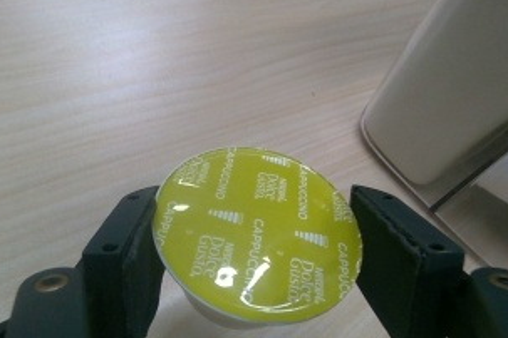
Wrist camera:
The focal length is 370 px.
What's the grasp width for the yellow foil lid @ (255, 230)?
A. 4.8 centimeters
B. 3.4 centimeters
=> A. 4.8 centimeters
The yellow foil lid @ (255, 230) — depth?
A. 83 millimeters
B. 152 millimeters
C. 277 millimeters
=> A. 83 millimeters
